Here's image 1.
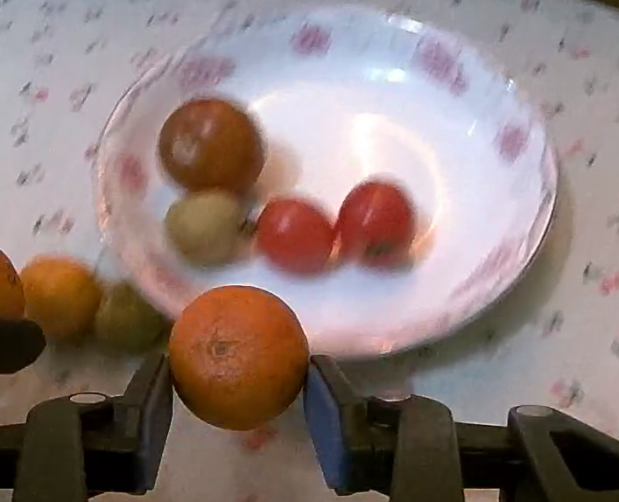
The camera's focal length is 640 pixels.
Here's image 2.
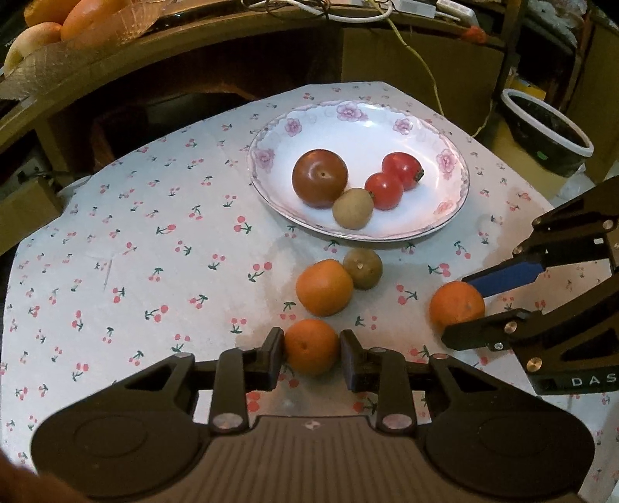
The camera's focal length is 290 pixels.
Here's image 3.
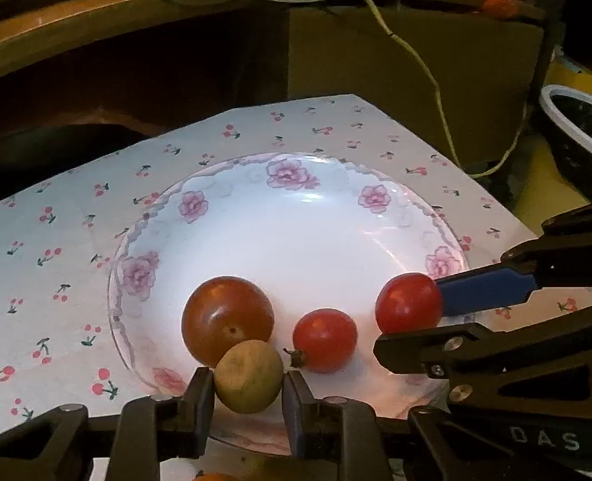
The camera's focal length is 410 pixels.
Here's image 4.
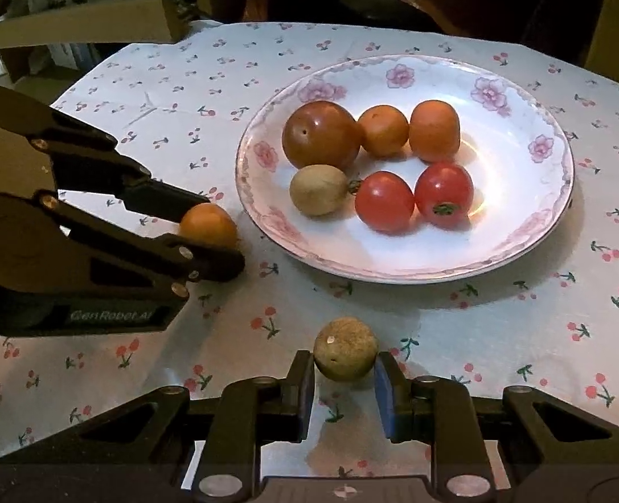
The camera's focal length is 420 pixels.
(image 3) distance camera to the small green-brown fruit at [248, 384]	14.3 cm
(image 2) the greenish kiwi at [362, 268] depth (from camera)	17.7 cm
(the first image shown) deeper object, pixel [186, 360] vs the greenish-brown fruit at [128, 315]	The greenish-brown fruit at [128, 315]
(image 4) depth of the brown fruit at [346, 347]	14.1 cm
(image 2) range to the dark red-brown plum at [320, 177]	19.2 cm
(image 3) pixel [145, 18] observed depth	25.5 cm
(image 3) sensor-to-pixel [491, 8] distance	42.1 cm
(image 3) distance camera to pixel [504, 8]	41.3 cm
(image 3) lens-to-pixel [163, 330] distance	19.3 cm
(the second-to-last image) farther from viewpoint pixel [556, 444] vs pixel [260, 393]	Pixel [260, 393]
